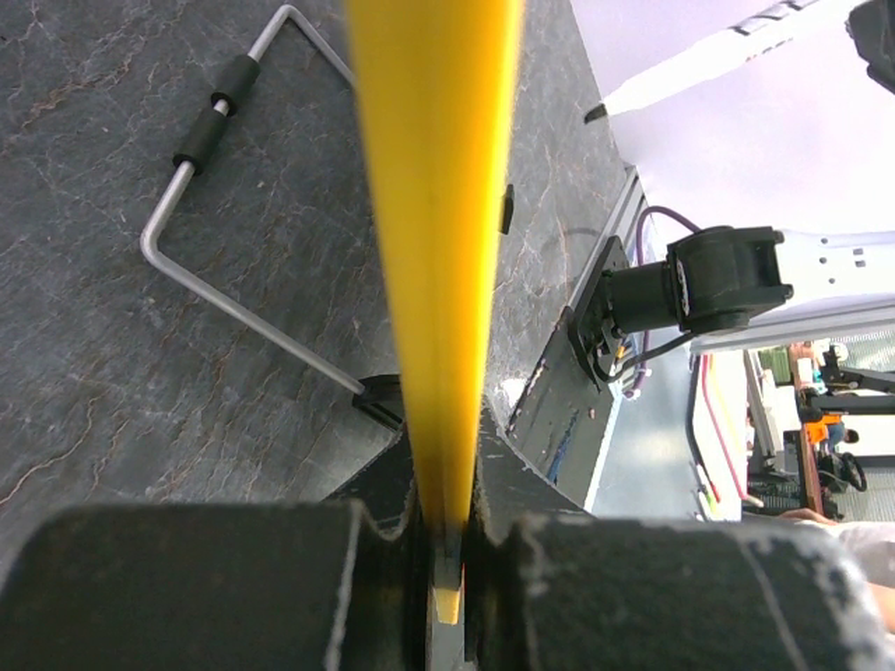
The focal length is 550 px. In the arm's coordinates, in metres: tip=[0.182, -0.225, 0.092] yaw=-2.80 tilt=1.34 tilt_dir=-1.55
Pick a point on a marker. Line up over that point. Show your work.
Marker: pixel (785, 21)
Where the gripper would land: (250, 436)
Gap right in the picture ~ 0.023 m
Gap up in the picture ~ 0.094 m
Picture right, in the arm's axes = (cos(yaw), sin(yaw)) = (cos(-2.80), sin(-2.80)) = (-0.942, -0.335)
Picture up, in the arm's axes = (-sin(yaw), cos(yaw)) = (0.335, -0.942)
Move = gap right * picture right + gap up * picture up = 0.023 * (-0.942, -0.335) + 0.094 * (0.335, -0.942) = (0.010, -0.096) m
Goal = tip + move = (0.182, -0.225) + (0.010, -0.096) = (0.192, -0.321) m
Length of the move = sqrt(0.010**2 + (-0.096)**2) = 0.097 m
Lined up to begin with (within 0.02 m)? 0.097 >= 0.02, so no
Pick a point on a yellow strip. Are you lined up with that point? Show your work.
Yellow strip: pixel (434, 62)
Where the gripper would land: (250, 436)
Gap right in the picture ~ -0.095 m (measured in the arm's xy plane; from this camera angle, the point appears right of the landing spot)
Gap up in the picture ~ 0.001 m
Picture right, in the arm's axes = (cos(yaw), sin(yaw)) = (cos(-2.80), sin(-2.80)) = (-0.942, -0.335)
Picture up, in the arm's axes = (-sin(yaw), cos(yaw)) = (0.335, -0.942)
Move = gap right * picture right + gap up * picture up = -0.095 * (-0.942, -0.335) + 0.001 * (0.335, -0.942) = (0.090, 0.031) m
Goal = tip + move = (0.182, -0.225) + (0.090, 0.031) = (0.272, -0.194) m
Length of the move = sqrt(0.090**2 + 0.031**2) = 0.095 m
Lined up (within 0.02 m)? 0.095 >= 0.02, so no
